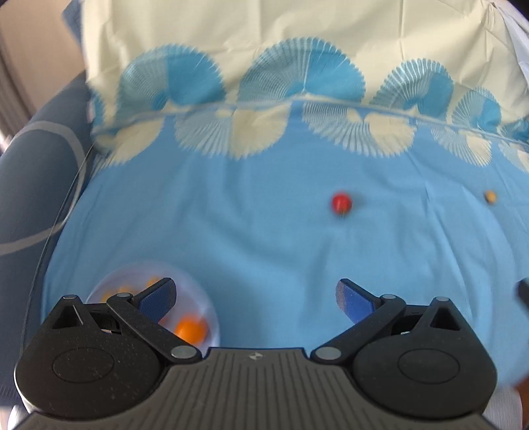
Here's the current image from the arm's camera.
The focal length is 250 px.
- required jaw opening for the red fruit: 31 mm
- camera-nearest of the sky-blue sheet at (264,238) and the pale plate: the pale plate
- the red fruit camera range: 331 mm
